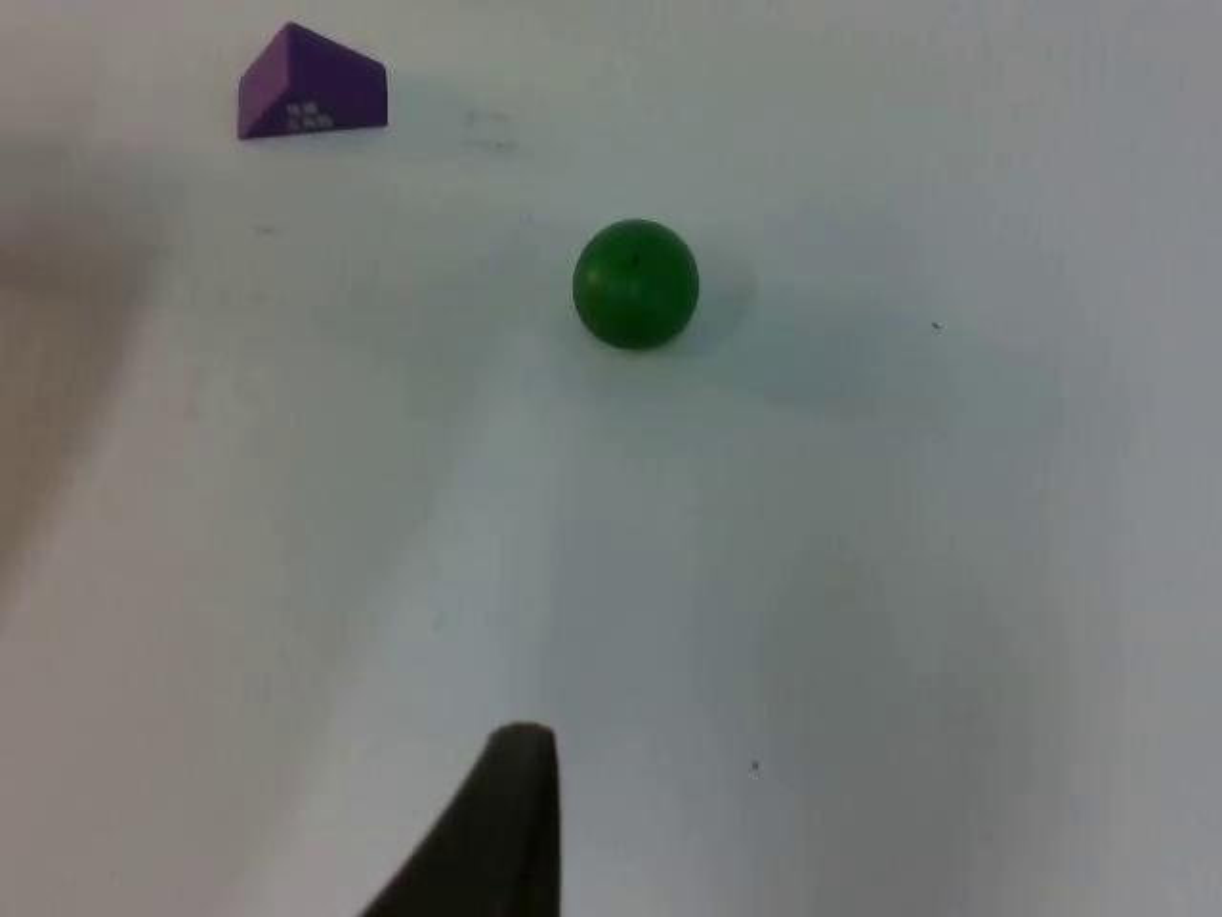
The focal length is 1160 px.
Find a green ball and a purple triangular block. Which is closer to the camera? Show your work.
Green ball: pixel (634, 285), depth ≈ 38.8 cm
Purple triangular block: pixel (310, 86), depth ≈ 44.0 cm
Compare the depths: 38.8 < 44.0
Answer: green ball
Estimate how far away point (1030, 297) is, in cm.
42.1
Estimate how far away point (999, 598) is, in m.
0.382
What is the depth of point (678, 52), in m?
0.467
